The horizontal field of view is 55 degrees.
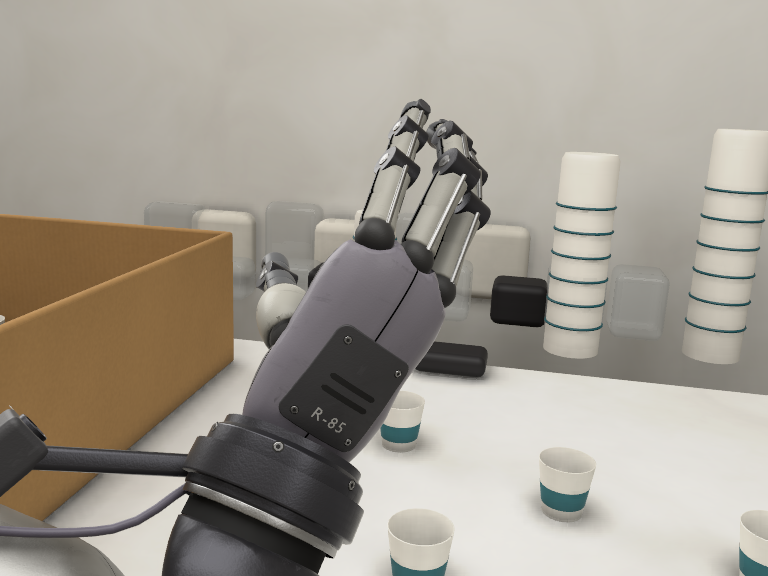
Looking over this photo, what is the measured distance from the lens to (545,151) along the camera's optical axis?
186.4 cm

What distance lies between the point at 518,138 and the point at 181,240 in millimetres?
912

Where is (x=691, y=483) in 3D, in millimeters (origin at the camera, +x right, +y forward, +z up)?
(439, 1052, -279)

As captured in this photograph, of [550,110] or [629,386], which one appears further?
[550,110]

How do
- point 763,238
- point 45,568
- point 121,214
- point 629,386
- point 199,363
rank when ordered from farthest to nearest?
point 121,214 → point 763,238 → point 629,386 → point 199,363 → point 45,568

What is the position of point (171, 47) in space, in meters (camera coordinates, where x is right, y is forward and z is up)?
(-0.574, 1.991, 0.649)

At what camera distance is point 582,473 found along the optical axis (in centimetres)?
91.4

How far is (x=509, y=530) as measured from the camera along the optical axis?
3.009 feet

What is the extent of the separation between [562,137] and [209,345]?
40.98 inches

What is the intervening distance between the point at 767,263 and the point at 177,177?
61.83 inches

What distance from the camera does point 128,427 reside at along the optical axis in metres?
1.067

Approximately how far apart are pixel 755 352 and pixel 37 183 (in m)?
2.042

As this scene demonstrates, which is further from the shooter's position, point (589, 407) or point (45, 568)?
point (589, 407)

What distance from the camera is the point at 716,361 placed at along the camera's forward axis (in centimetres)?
155.1

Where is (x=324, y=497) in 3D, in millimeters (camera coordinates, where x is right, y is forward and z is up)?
(-19, 239, -68)

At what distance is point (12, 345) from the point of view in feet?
2.640

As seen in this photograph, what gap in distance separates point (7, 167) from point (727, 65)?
1976 millimetres

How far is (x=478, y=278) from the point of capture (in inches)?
76.76

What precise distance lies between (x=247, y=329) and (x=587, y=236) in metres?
1.067

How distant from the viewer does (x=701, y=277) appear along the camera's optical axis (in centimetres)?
154.3

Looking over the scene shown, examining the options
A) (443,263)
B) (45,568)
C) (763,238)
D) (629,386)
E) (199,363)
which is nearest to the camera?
(45,568)

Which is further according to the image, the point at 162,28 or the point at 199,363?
the point at 162,28

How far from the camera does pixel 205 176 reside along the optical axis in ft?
6.756
